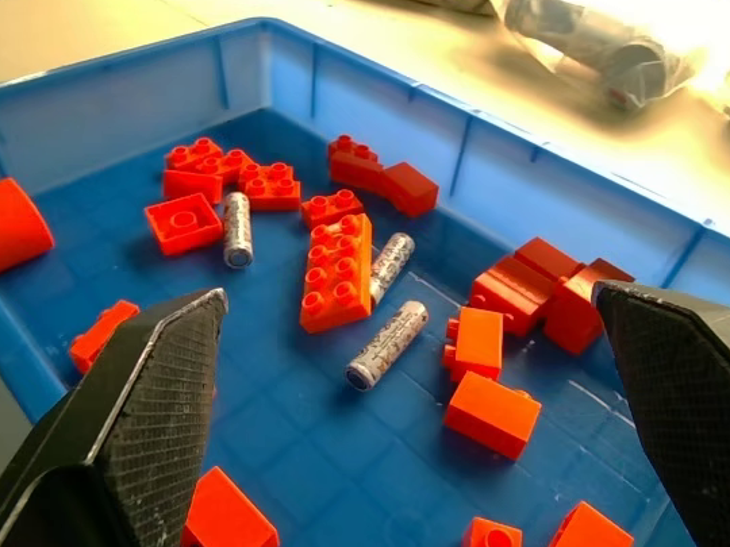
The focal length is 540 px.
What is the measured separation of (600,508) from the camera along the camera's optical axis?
0.596 feet

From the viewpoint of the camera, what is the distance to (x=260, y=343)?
0.737 feet

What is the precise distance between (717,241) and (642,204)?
31mm

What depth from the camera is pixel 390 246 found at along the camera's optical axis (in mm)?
263

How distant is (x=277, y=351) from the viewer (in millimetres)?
222

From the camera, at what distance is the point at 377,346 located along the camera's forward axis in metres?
0.22

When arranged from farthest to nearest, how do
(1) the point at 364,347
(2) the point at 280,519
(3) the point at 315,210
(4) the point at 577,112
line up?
(4) the point at 577,112, (3) the point at 315,210, (1) the point at 364,347, (2) the point at 280,519

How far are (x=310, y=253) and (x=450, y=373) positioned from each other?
8.3 cm

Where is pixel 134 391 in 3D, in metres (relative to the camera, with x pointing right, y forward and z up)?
(-0.028, 0.064, -0.014)

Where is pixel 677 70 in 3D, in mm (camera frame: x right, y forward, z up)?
(232, 399, 150)

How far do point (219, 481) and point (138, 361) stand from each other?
11.7 centimetres

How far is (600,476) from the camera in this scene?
0.625ft

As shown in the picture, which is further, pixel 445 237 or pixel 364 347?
pixel 445 237

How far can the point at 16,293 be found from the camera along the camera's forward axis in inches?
9.15

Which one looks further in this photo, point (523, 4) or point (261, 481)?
point (523, 4)

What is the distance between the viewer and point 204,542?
155mm

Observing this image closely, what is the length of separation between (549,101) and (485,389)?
290 millimetres

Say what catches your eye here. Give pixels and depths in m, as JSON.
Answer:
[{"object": "battery", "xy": [385, 342], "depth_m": 0.217}]
